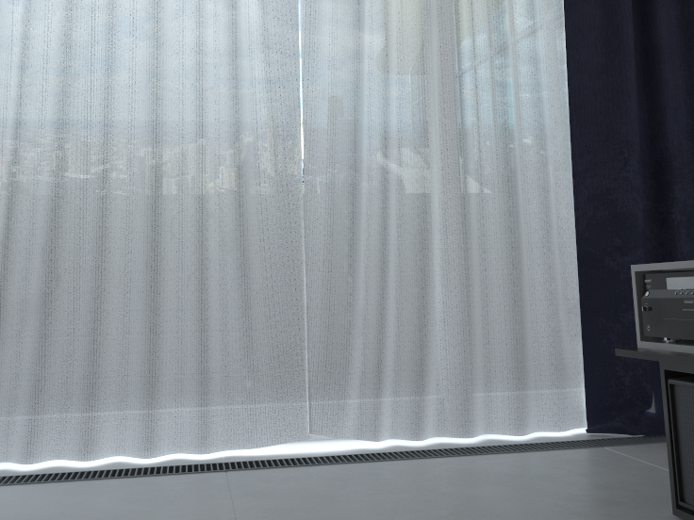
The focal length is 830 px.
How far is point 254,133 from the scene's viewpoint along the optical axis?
8.49 feet

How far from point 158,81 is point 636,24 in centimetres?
166

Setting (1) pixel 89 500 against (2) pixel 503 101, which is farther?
(2) pixel 503 101

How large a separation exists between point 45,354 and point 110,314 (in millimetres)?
205

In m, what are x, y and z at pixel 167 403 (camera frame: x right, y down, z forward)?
(-0.52, 0.41, 2.48)

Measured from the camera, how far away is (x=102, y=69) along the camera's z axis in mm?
2481

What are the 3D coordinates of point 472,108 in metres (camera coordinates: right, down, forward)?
(0.42, -0.50, 2.74)

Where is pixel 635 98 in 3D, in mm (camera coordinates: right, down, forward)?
(968, -541, 2756)

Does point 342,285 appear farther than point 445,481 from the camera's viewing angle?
Yes

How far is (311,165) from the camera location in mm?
2586

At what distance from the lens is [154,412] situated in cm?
245

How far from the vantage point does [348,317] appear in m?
2.56

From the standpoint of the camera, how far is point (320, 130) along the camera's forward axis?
2.61 metres

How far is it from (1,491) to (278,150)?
3.90 ft

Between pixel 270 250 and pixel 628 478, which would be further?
pixel 270 250

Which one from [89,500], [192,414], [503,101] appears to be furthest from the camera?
[503,101]

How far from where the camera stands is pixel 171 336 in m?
2.50

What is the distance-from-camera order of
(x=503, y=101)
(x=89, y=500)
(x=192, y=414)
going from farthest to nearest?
1. (x=503, y=101)
2. (x=192, y=414)
3. (x=89, y=500)

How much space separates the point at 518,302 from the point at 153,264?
113cm

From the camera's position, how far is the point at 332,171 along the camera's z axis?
2.63 meters

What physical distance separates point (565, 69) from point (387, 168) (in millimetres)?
715

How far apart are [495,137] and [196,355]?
1.17 m

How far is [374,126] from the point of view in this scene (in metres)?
2.65
